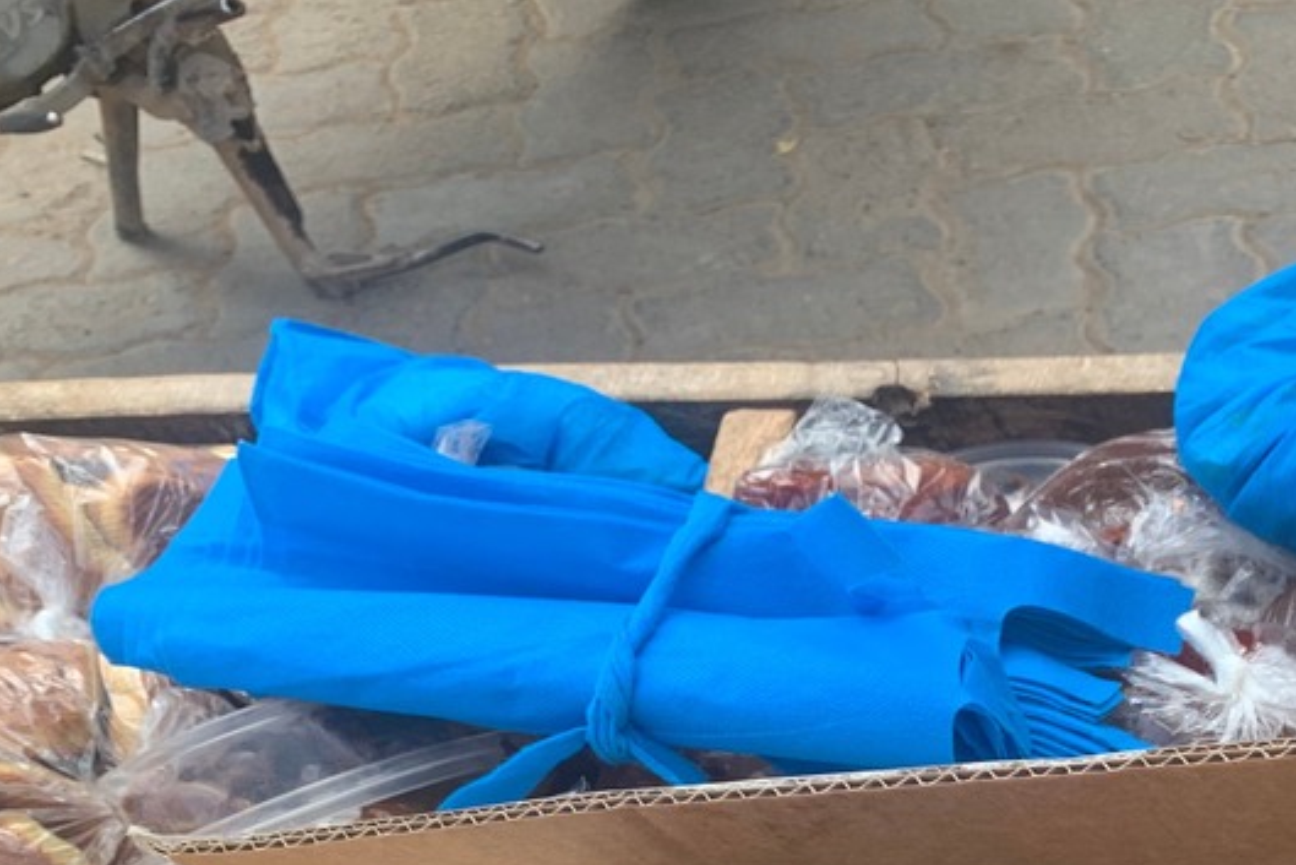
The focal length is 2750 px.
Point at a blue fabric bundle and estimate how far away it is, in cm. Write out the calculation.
Position in the image: (611, 589)
Edge pixels: (192, 523), (1177, 648)
Size in pixels = √((1177 - 192)² + (648 - 523)²) = 993 px
Actual size ≈ 37.6 cm
Distance = focal length × actual size / size in pixels = 2750 × 37.6 / 993 = 104.1 cm
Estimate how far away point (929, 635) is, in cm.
98.9
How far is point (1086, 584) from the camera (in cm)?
104.9
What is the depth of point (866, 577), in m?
1.019
